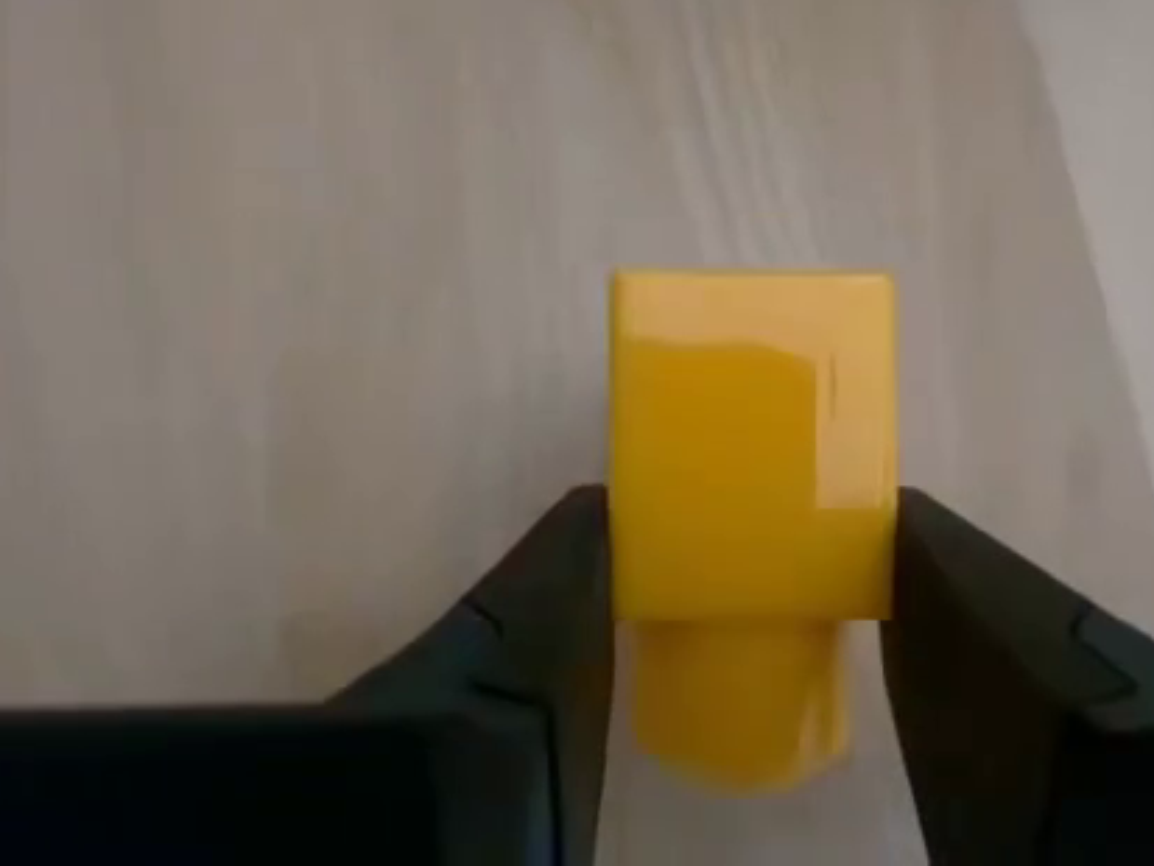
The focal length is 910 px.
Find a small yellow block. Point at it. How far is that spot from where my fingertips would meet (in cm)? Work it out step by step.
Where the fingertips would meet: at (750, 521), depth: about 10.9 cm
Small yellow block: at (750, 350), depth: about 9.7 cm
Forward = object depth - fingertip depth = 9.7 - 10.9 = -1.2 cm
Right of the fingertips: about -0.1 cm
Down from the fingertips: about -2.0 cm
Total distance = sqrt(forward^2 + right^2 + down^2) = sqrt((-1.2)^2 + (-0.1)^2 + (-2.0)^2) = 2.3 cm
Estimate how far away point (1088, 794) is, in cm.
6.0
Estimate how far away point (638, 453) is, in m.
0.096
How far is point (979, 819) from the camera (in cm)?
7.6
